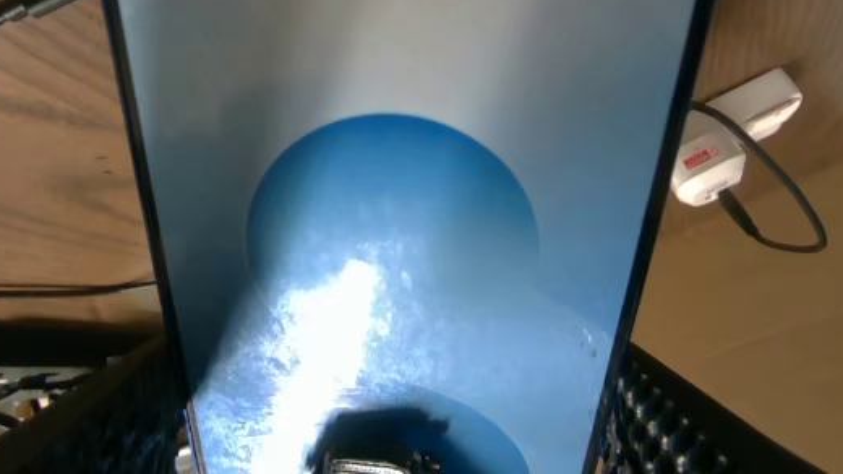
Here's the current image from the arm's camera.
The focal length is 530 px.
### From where this photo was taken, how far away is the phone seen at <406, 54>? Answer in a sentence.
Looking through the camera, the phone is about 6.8cm away.

### Tell me how far into the scene the white adapter seen at <759, 103> sits, measured from the camera. Answer in a sentence.
The white adapter seen at <759, 103> appears at a camera distance of 37.2cm.

### What translation, sideways and vertical only, points the jaws at the phone? Answer in a sentence.
Relative to where the gripper currently aims, the phone lies 0.2cm to the right and 5.7cm up.

### Is the white adapter seen at <759, 103> positioned to the left or right of the gripper in this frame? Answer in a sentence.
With respect to the fingers, the white adapter seen at <759, 103> is located on the right.

